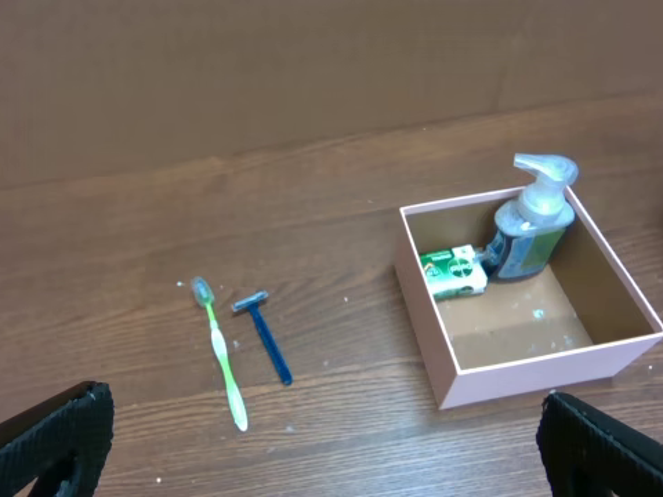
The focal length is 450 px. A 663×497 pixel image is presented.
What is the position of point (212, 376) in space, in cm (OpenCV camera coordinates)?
(-13.0, 13.9, 48.5)

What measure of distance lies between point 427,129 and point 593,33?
0.259 m

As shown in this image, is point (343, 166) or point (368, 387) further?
point (343, 166)

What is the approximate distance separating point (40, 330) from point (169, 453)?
23.4 cm

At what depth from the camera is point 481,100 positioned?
70.0cm

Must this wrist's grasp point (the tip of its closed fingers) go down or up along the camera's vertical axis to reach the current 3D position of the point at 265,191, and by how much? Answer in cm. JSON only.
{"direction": "up", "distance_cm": 11.7}

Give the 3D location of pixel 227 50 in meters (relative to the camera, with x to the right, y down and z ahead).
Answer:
(-0.133, -0.251, 0.564)

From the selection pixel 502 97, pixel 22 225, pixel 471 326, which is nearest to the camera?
pixel 471 326

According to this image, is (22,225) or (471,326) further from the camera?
(22,225)

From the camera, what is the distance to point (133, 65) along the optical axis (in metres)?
0.558

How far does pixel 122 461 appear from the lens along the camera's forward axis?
43.6cm

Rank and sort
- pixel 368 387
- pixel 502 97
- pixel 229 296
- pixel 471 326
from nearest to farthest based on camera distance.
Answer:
pixel 368 387 < pixel 471 326 < pixel 229 296 < pixel 502 97

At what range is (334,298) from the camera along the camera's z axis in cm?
53.5

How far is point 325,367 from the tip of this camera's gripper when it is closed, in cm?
40.1

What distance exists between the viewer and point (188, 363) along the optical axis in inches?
19.45

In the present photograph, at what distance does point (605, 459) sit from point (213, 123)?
25.68 inches

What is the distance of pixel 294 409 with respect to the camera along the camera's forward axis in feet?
1.508

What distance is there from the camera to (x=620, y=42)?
65.6cm

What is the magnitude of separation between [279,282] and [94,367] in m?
0.230

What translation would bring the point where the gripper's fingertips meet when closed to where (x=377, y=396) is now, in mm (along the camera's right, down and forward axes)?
(50, 119, 368)

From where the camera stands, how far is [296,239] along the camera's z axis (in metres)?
0.591

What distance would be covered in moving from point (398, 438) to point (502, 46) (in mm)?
535

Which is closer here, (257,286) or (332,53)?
(257,286)

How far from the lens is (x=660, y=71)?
0.710 m

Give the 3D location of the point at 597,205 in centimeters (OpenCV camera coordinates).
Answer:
(35.3, -5.8, 60.0)

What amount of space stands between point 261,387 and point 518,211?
322 mm

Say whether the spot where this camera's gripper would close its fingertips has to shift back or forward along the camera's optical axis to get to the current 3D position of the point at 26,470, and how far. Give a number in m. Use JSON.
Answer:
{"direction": "back", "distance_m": 0.026}
